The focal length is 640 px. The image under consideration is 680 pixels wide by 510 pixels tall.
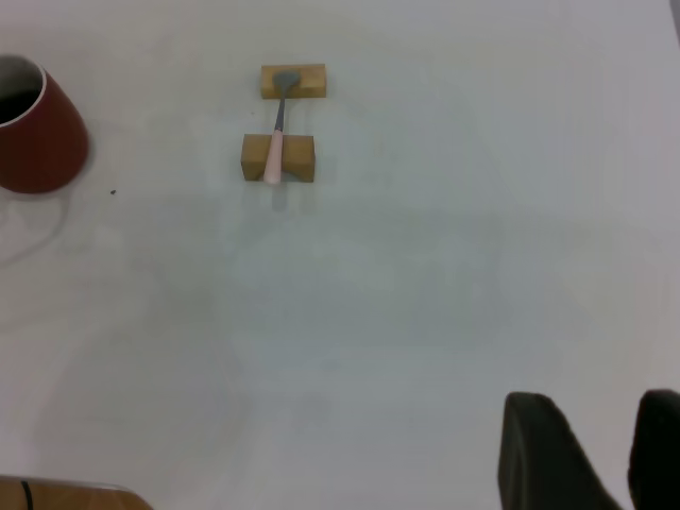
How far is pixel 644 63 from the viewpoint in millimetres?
638

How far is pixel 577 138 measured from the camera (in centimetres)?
59.2

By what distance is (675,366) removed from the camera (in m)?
0.489

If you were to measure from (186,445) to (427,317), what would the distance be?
0.202m

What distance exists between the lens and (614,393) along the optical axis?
47.8cm

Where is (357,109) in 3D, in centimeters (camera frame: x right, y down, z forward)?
(2.2, -14.1, 60.6)

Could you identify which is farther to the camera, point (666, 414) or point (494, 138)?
point (494, 138)

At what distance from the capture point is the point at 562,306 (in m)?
0.511

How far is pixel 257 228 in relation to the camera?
543 millimetres

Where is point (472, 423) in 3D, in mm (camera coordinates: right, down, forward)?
(99, 117, 466)

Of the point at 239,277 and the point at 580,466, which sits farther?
the point at 239,277

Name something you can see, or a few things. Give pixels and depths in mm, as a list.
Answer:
- spoon (277, 132): 553 mm
- cup (37, 132): 519 mm

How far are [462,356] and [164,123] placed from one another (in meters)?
0.338

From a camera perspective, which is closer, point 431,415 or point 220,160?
point 431,415

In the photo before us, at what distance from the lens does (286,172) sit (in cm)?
56.9

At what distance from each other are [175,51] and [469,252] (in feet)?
1.144

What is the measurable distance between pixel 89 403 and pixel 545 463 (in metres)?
0.434

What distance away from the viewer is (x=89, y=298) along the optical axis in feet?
1.676
